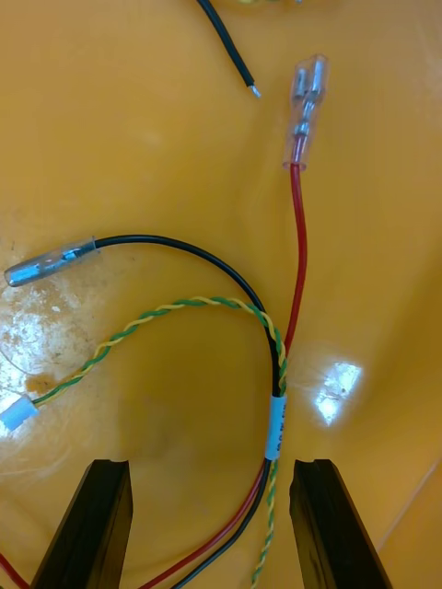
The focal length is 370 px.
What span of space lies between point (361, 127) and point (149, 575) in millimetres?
160

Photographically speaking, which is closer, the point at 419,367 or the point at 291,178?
the point at 291,178

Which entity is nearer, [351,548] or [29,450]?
[351,548]

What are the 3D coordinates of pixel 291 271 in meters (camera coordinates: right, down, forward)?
(0.021, -0.006, 0.097)

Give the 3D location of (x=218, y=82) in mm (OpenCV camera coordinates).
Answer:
(1, -48, 81)

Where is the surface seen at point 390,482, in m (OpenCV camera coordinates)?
(0.062, 0.066, 0.126)

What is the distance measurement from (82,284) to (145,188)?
3.0cm

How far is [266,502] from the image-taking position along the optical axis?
124 millimetres

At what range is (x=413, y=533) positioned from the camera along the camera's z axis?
0.128 m

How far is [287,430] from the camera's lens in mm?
114

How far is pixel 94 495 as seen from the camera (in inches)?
3.49

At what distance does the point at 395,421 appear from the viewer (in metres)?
0.117

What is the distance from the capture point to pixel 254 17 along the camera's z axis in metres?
0.077

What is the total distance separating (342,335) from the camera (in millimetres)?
105

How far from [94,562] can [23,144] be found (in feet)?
0.299

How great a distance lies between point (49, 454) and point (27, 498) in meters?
0.019

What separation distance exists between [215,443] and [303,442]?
0.093 ft

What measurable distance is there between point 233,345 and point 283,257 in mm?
28

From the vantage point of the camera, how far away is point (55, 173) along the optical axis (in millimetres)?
84

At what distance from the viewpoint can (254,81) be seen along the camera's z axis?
0.081m

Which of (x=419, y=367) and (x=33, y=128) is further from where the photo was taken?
(x=419, y=367)
